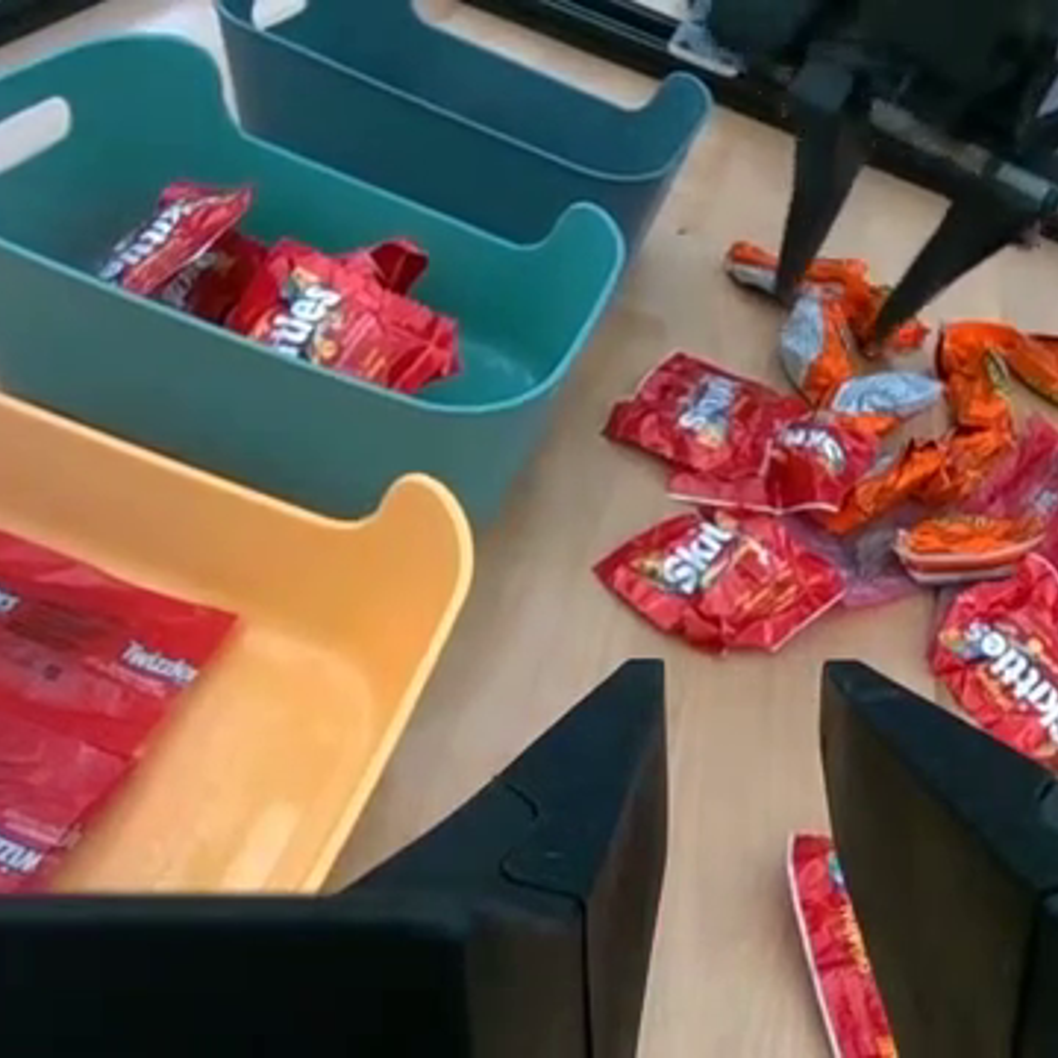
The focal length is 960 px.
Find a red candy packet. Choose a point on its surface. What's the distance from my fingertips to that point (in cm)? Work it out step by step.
Where the fingertips would meet: at (761, 705), depth ≈ 11.0 cm
Red candy packet: at (718, 577), depth ≈ 34.2 cm
Forward = object depth - fingertip depth = 34.2 - 11.0 = 23.2 cm
Right of the fingertips ≈ 0.6 cm
Down from the fingertips ≈ -0.5 cm
Straight-line distance = sqrt(forward^2 + right^2 + down^2) = sqrt(23.2^2 + 0.6^2 + (-0.5)^2) = 23.2 cm
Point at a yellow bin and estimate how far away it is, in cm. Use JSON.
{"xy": [230, 818], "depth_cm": 24.5}
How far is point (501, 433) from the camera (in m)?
0.281
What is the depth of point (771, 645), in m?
0.339
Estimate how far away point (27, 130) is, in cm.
32.5
